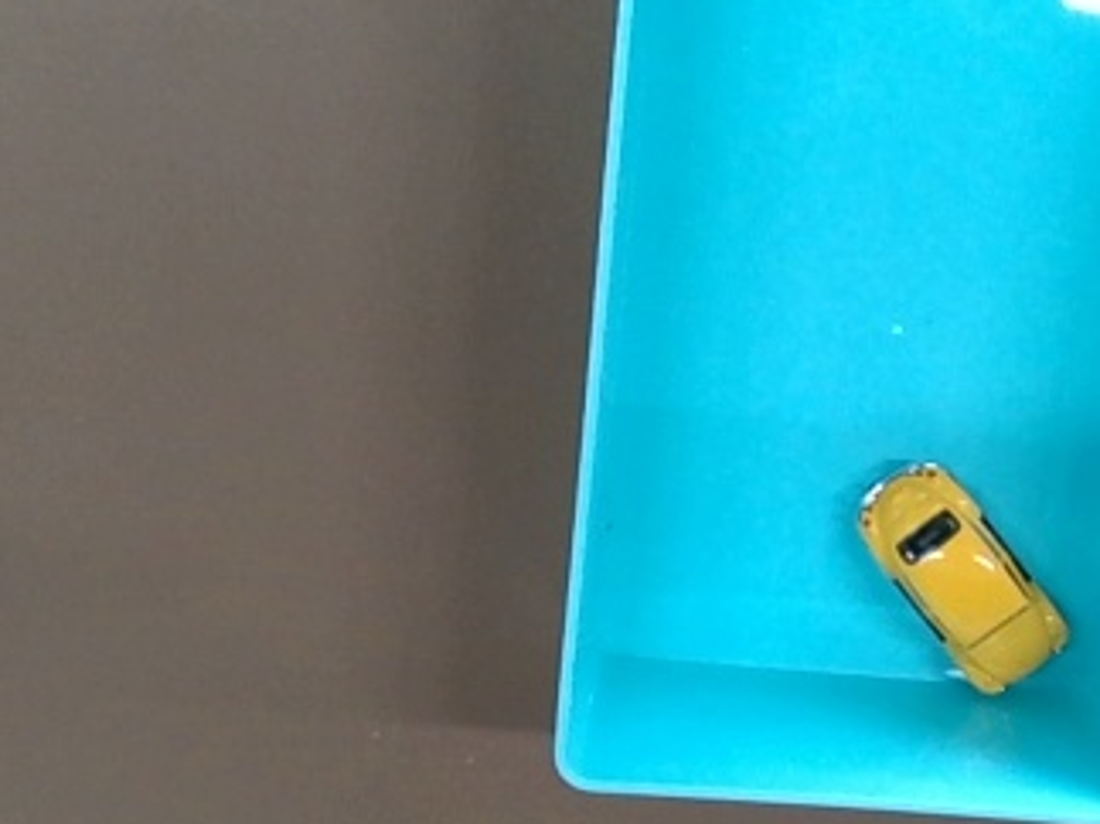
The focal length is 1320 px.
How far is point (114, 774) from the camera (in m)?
0.582
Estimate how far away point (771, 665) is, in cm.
57.1
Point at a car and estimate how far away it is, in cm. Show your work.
Position in the image: (962, 580)
Opposite edges: (885, 481), (1033, 672)
Span in the image = √((1033 - 885)² + (672 - 481)²) = 242 px
True span ≈ 10.4 cm
Distance from the camera = focal length × true span / span in the image = 1320 × 10.4 / 242 = 56.7 cm
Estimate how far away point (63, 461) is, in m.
0.538
